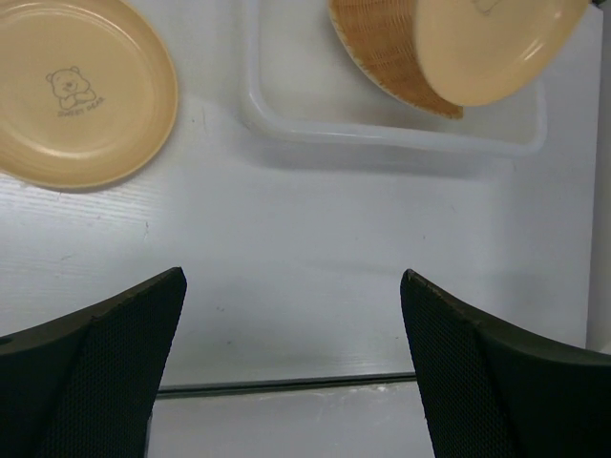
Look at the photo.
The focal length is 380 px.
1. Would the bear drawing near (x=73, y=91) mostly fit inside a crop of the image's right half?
no
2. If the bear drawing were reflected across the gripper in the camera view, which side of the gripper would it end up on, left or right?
right
